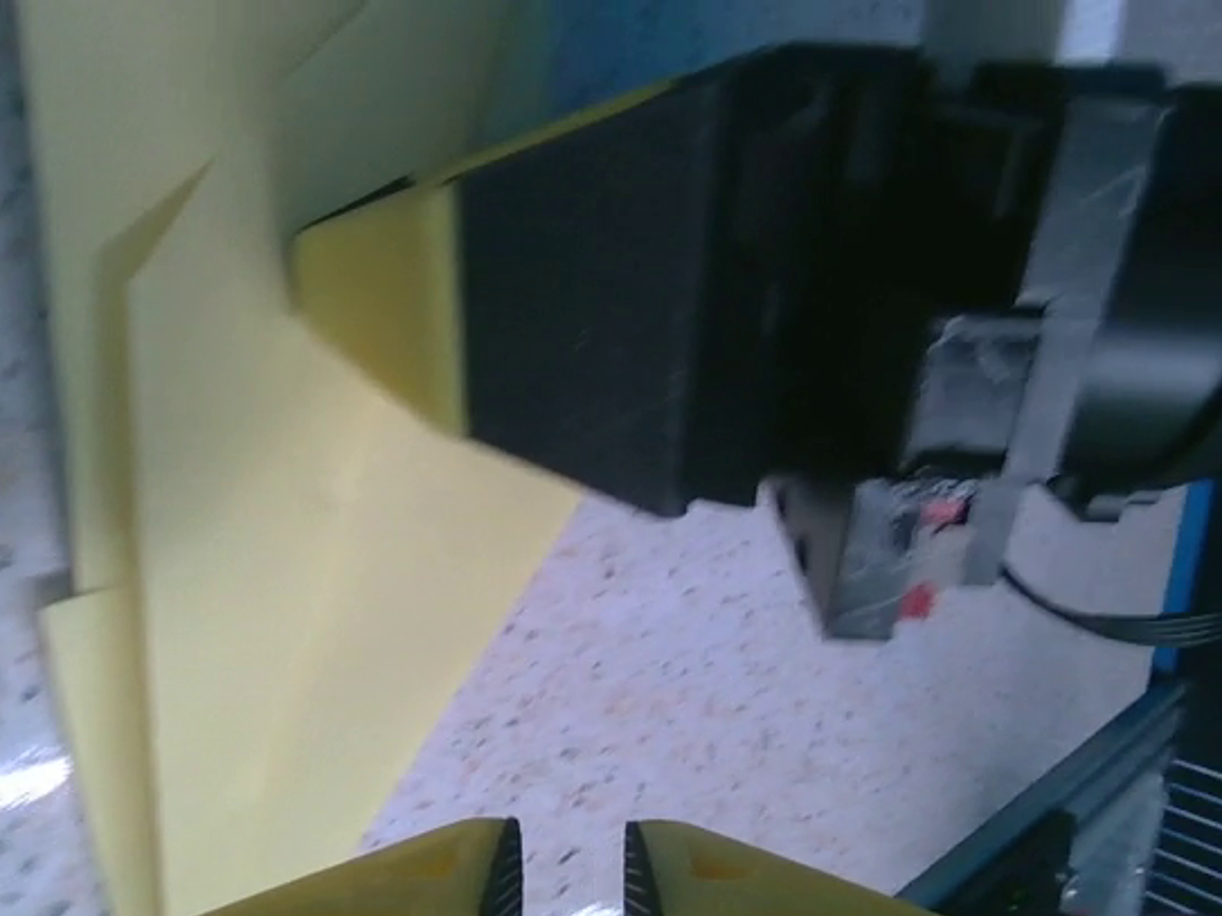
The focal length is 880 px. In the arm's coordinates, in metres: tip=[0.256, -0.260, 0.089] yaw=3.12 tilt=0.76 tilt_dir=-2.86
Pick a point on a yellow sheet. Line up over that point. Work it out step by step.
Yellow sheet: at (307, 561)
Going straight down, the gripper lands at: (259, 644)
Error right in the picture: about 0.010 m
Error up in the picture: about 0.013 m
Picture right, in the arm's axes = (cos(yaw), sin(yaw)) = (cos(3.12), sin(3.12)) = (-1.000, 0.022)
Picture up, in the arm's axes = (-sin(yaw), cos(yaw)) = (-0.022, -1.000)
Move = error right * picture right + error up * picture up = 0.010 * (-1.000, 0.022) + 0.013 * (-0.022, -1.000) = (-0.010, -0.013) m
Target = tip + move = (0.256, -0.260) + (-0.010, -0.013) = (0.246, -0.273) m
Distance to move = sqrt((-0.010)^2 + (-0.013)^2) = 0.016 m
Lined up before moving (within 0.02 m)? 0.016 < 0.02, so yes
